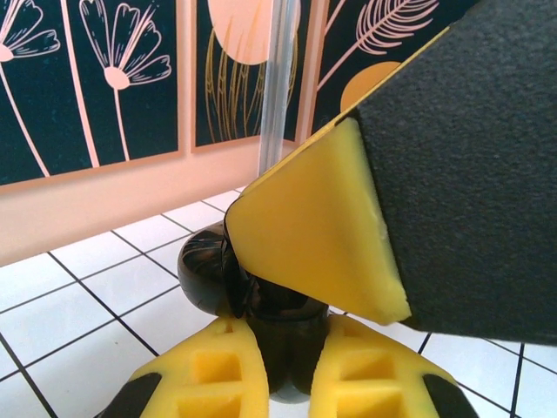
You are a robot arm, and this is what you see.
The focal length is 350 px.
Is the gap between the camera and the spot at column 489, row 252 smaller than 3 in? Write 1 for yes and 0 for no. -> 1
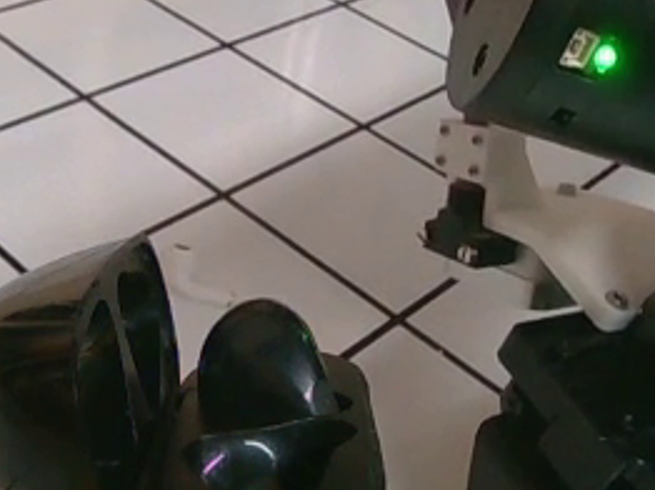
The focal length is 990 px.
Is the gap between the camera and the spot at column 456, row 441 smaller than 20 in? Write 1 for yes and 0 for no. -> 1
